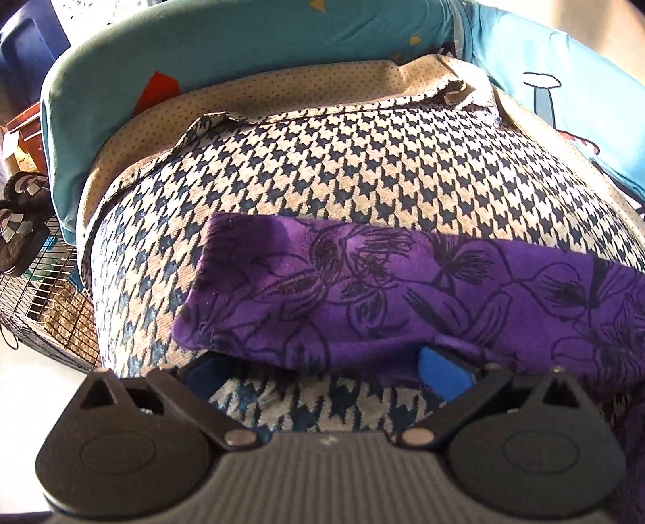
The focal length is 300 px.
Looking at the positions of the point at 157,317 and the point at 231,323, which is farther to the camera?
the point at 157,317

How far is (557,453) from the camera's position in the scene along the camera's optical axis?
42 millimetres

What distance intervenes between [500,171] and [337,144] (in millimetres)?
156

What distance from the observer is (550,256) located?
0.581ft

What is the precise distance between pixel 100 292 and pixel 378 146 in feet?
0.874

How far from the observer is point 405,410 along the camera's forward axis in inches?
5.45

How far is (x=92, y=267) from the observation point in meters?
0.212

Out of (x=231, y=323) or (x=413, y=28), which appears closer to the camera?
(x=231, y=323)

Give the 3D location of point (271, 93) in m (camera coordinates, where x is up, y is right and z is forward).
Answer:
(0.202, -0.063, 0.280)

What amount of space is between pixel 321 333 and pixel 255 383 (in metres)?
0.042

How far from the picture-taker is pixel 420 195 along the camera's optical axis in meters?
0.220

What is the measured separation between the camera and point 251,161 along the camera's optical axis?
0.236 meters

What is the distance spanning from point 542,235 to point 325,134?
0.706 ft

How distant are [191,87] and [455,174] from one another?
0.272 meters

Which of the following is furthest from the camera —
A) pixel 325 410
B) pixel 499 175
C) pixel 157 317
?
pixel 499 175

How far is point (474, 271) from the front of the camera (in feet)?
0.573

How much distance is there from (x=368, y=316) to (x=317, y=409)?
5.4cm

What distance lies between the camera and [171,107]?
0.775 ft

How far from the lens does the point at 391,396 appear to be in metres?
0.142

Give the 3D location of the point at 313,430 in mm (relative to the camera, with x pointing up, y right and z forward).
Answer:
(-73, -8, 131)

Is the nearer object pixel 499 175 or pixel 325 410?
pixel 325 410

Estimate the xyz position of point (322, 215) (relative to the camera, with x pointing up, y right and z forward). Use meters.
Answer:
(0.043, -0.005, 0.203)

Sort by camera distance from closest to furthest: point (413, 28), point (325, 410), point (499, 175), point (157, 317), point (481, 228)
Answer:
point (325, 410) < point (157, 317) < point (481, 228) < point (499, 175) < point (413, 28)
